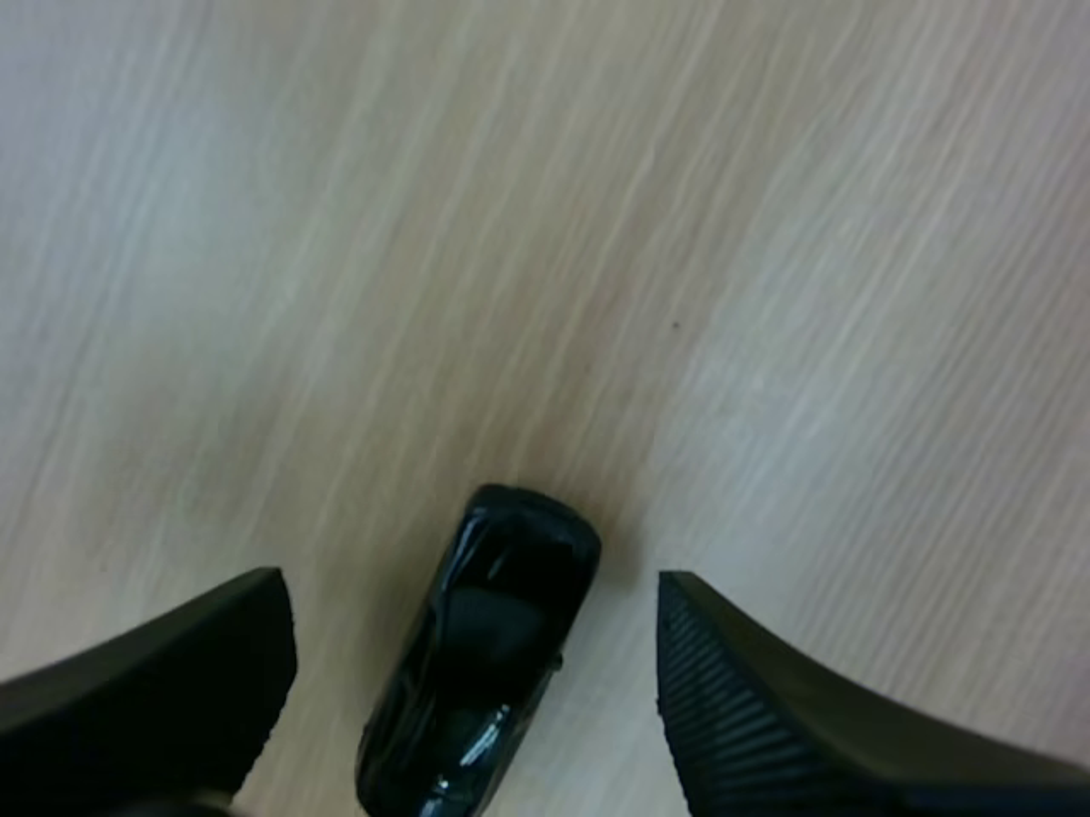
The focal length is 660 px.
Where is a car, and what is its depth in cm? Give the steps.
Position in the image: (481, 654)
Endpoints: (413, 636), (542, 695)
Size in the image = √((542 - 413)² + (695 - 636)²) = 142 px
Physical size ≈ 2.6 cm
Depth = focal length · physical size / size in the image = 660 · 2.6 / 142 = 12.1 cm
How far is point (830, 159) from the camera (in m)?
0.126
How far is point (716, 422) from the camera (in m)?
0.133
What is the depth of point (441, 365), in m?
0.128
